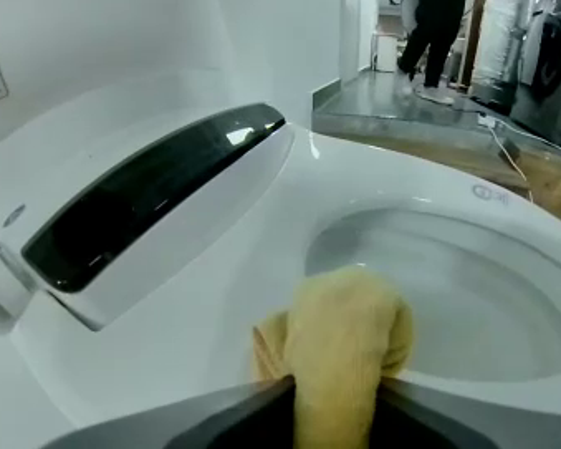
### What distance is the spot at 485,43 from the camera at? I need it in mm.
1452 millimeters.

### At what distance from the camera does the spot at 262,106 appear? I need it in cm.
29.9 centimeters.

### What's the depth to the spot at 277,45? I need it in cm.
79.3 centimeters.

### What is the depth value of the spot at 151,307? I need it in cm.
12.9 centimeters.

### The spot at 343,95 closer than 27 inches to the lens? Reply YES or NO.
NO.

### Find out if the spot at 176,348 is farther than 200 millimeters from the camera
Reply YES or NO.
NO.

